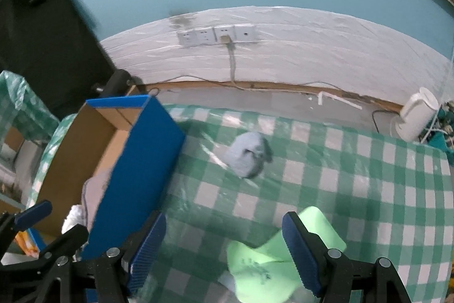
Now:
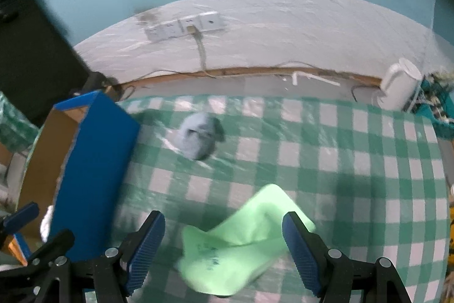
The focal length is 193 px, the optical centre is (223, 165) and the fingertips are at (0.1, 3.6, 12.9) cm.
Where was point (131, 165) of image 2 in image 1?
[175, 176]
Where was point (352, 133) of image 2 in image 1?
[382, 164]
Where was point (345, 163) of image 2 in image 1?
[374, 191]
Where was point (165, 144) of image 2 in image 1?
[212, 159]
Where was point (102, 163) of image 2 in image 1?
[148, 172]
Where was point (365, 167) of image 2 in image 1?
[390, 196]
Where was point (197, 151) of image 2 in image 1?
[249, 170]
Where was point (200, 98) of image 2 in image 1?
[248, 116]
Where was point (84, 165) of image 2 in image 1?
[131, 172]
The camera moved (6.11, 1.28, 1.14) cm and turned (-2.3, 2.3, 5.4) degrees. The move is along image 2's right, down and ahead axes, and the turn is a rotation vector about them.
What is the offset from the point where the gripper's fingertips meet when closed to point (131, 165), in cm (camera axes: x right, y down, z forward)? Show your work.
In image 1: (175, 176)
Lens distortion: too large to triangulate
Depth: about 28.5 cm
Right of the camera: about -14.9 cm
Down from the camera: about 0.0 cm
From the fingertips = (right, down, depth) - fingertips = (-14.9, 0.0, 28.5) - (0.1, 3.6, 12.9) = (-15.0, -3.6, 15.6) cm
Would the fingertips close on that exact spot? no
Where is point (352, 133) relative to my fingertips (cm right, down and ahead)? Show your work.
In image 1: (382, 164)
Lens distortion: too large to triangulate
Depth: about 24.8 cm
Right of the camera: about 20.1 cm
Down from the camera: about -4.9 cm
From the fingertips = (right, down, depth) - fingertips = (20.1, -4.9, 24.8) - (0.1, 3.6, 12.9) = (20.0, -8.5, 11.9) cm
Would the fingertips close on that exact spot? no
